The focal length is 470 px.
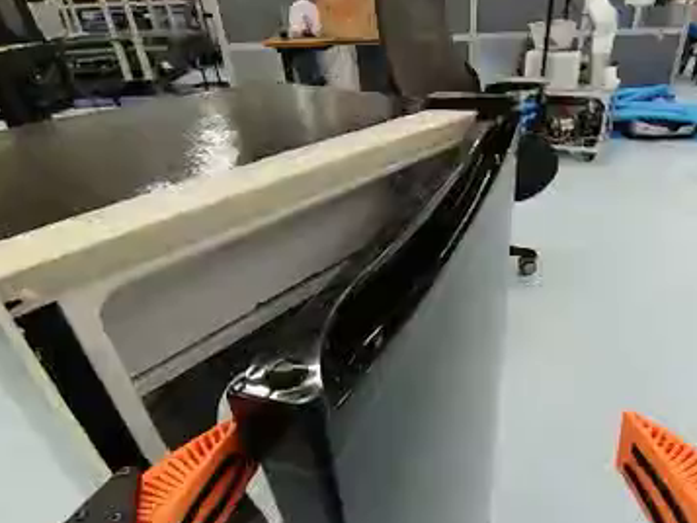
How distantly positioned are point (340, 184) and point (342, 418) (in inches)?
10.03

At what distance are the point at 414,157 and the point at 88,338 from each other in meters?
0.297

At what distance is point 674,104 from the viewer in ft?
10.725

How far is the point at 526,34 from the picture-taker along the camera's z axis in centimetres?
353.0

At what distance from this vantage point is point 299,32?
3117 millimetres

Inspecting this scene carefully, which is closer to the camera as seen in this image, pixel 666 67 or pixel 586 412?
pixel 586 412

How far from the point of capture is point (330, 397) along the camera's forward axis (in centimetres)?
15.5

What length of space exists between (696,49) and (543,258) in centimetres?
454.5

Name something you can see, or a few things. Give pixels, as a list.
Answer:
- door (426,401)

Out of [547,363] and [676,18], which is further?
[676,18]

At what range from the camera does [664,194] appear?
229.9 centimetres

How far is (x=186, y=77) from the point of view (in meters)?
5.980

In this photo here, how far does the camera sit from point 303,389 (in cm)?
15.4

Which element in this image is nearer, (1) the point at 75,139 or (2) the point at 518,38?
(1) the point at 75,139

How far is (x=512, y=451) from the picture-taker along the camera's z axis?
1.008 metres

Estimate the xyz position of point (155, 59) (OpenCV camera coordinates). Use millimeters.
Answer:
(-1871, -1978, 5375)

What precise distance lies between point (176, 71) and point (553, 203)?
4.580 meters

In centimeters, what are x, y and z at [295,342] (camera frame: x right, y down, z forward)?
(-1.9, 3.1, 17.6)
